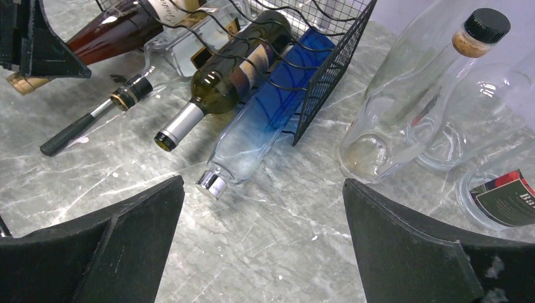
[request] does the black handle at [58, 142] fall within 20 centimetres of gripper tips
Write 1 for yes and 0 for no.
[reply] 0
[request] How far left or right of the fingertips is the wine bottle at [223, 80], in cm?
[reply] left: 6.3
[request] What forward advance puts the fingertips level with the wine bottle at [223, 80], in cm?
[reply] 23.7
